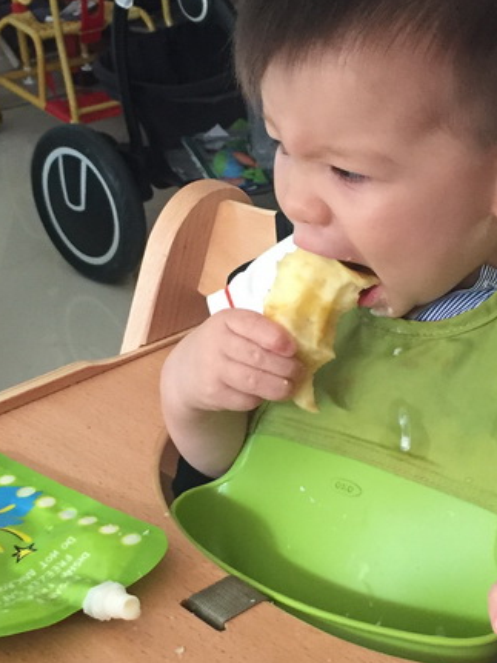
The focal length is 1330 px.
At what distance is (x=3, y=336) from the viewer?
2614mm

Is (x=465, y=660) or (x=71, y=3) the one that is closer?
(x=465, y=660)

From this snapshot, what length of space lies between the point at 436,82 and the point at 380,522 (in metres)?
0.30

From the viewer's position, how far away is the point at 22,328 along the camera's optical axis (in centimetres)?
264

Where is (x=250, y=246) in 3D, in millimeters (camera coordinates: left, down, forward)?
(-1, -66, 1048)

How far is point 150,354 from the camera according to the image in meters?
1.05

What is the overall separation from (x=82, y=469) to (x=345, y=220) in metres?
0.25

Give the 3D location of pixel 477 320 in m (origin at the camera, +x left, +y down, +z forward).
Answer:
(-0.16, -0.01, 0.93)

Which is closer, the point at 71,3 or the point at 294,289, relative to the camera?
the point at 294,289

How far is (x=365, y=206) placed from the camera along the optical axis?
851 mm

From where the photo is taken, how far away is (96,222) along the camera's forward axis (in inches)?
109

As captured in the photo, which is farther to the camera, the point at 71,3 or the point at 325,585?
the point at 71,3

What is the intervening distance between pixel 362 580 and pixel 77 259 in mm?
2007

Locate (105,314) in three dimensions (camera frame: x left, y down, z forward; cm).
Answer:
(29, -3, 267)

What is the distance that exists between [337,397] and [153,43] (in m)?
1.99

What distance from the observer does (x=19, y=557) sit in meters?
0.80

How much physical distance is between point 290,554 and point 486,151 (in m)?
0.32

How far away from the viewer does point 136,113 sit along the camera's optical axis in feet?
9.05

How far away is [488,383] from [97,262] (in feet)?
6.39

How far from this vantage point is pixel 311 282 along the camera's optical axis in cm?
88

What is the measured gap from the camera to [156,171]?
2785 millimetres
